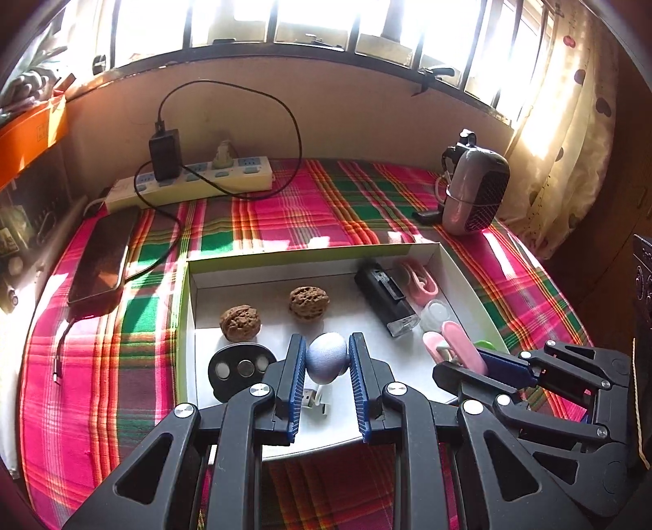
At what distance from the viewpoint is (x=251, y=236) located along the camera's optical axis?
25.5 cm

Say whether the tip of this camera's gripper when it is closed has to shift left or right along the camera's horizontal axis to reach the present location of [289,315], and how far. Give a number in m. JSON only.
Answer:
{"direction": "left", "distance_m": 0.029}

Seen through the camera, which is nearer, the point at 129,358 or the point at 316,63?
the point at 129,358

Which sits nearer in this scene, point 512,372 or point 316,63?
point 512,372

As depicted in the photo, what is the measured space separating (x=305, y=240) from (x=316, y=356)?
0.579 ft

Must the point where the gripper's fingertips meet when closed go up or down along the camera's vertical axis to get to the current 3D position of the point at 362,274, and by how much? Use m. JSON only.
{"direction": "up", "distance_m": 0.037}

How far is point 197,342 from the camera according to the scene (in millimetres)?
167

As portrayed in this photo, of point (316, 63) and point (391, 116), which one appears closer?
point (316, 63)

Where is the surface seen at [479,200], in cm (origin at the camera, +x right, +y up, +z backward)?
(20.3, 10.1, -27.6)

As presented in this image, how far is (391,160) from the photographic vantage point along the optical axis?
486 millimetres

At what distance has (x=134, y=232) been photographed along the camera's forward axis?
234 mm

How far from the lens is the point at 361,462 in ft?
0.427

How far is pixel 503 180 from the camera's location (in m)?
0.272

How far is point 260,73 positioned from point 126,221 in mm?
298

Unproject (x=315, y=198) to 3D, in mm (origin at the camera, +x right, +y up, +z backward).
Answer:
(-15, 109, -335)

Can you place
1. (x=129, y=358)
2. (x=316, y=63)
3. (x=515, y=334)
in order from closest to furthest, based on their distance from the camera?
(x=129, y=358) → (x=515, y=334) → (x=316, y=63)

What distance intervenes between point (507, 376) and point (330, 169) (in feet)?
1.325

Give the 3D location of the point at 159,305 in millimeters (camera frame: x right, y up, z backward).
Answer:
(-145, -24, -183)

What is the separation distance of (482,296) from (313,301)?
0.207 metres

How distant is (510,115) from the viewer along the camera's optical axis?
45.8cm

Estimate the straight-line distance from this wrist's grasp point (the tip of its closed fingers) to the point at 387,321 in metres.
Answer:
0.084

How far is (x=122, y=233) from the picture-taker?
21.9cm

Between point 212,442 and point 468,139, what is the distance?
1.335ft

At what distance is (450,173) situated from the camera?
33.3cm

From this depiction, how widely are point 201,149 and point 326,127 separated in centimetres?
22.7

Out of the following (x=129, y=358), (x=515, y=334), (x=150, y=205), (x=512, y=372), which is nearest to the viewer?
(x=512, y=372)

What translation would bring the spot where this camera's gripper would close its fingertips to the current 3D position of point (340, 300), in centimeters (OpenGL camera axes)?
(1.2, 1.5, -8.5)
